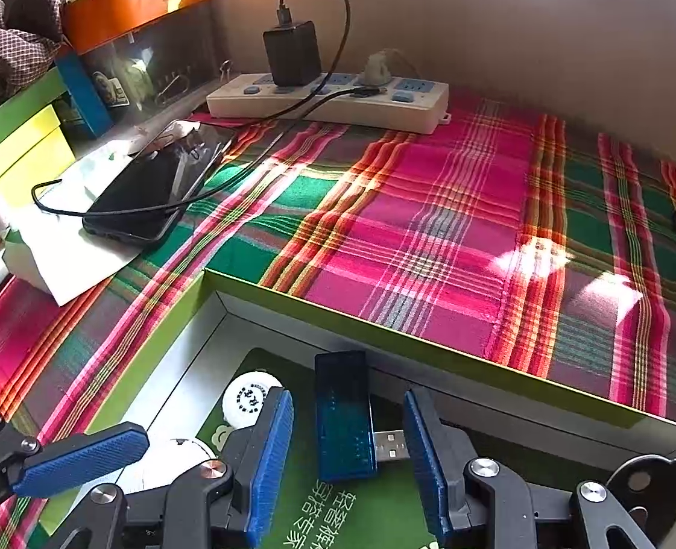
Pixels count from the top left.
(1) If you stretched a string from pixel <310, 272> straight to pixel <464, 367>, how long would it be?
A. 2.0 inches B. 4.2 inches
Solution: B.
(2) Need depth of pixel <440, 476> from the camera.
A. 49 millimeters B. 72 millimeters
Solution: B.
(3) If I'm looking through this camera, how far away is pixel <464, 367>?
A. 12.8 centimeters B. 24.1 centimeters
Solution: A.
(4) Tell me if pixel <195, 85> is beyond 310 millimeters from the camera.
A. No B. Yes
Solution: B.
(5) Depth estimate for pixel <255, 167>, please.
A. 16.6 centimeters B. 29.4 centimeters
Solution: B.
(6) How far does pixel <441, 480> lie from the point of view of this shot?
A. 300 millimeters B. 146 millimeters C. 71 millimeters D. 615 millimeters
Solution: C.
